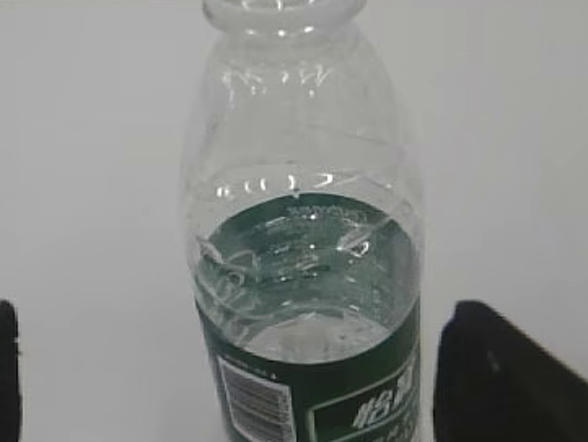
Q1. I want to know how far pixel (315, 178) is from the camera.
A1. 17.8 cm

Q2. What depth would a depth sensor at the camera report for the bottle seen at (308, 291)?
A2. 18.5 cm

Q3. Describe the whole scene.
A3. A transparent bottle with no cap visible stands in the middle of the view, with a dark green label that has white characters and a barcode. Dark, blurry gripper parts show at the lower left and right edges. The background is plain light grey.

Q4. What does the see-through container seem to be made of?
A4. It seems to be made of thin, clear plastic.

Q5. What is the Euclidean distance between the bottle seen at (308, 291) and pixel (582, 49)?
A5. 31.2 cm

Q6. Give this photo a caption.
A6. A clear bottle with a green label stands against a plain pale background.

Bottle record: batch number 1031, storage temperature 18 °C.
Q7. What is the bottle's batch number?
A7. Batch number 1031

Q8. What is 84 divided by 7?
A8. 84 divided by 7 is 12.

